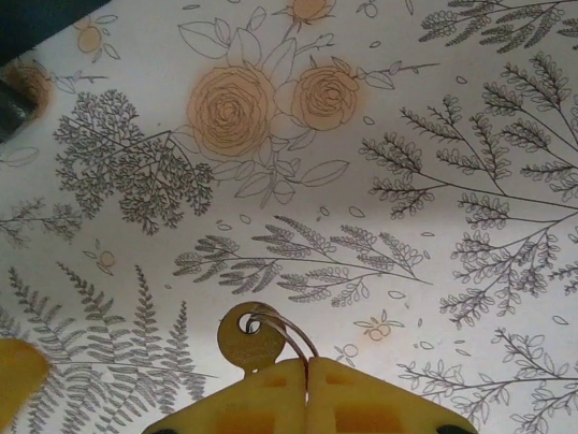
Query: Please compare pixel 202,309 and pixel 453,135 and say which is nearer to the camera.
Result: Pixel 453,135.
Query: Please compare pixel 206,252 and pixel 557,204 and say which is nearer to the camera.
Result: Pixel 557,204.
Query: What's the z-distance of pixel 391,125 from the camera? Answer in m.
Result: 0.166 metres.
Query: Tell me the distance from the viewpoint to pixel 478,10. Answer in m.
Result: 0.156 metres.
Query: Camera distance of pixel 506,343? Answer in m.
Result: 0.159 metres.
